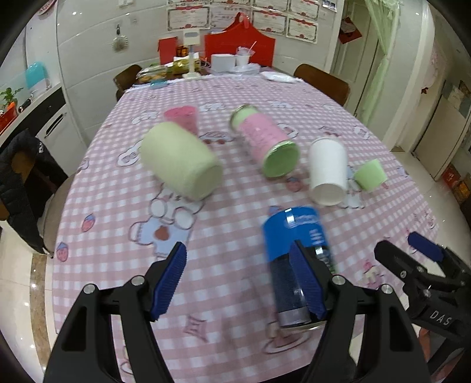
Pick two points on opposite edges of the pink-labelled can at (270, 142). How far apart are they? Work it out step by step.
Physical size ≈ 6.1 cm
Edge pixels: (251, 156), (285, 132)
Apparent size = √((285 - 251)² + (156 - 132)²) = 42 px
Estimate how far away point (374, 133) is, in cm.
171.2
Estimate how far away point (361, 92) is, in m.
1.571
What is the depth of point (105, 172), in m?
0.267
